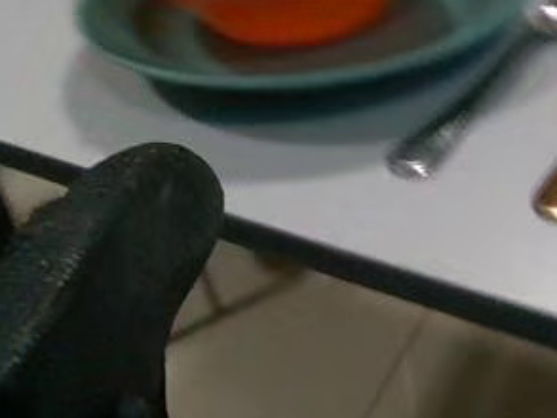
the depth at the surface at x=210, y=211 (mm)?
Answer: 103 millimetres
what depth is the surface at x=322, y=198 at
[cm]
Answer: 30.0 centimetres
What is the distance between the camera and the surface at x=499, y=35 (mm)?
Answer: 367 millimetres
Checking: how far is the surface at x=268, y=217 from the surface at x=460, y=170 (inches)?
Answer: 3.0 inches
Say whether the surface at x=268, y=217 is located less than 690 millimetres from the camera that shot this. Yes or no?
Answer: Yes
